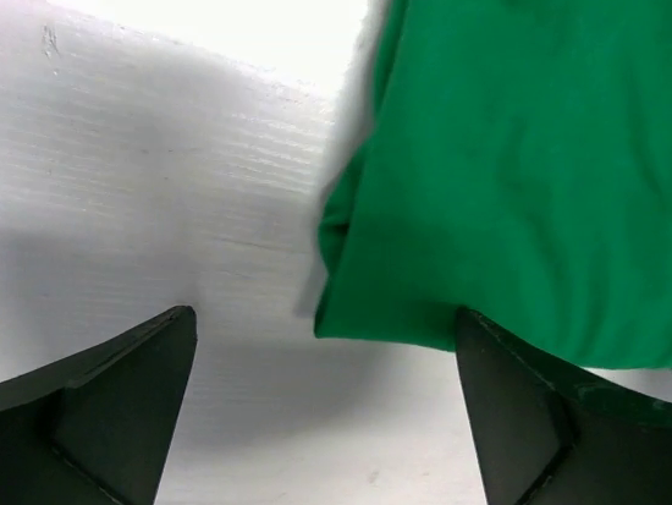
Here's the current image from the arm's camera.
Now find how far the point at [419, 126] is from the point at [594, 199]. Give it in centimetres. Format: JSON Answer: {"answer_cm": 7.8}
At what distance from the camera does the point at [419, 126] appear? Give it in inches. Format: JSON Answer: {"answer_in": 5.7}
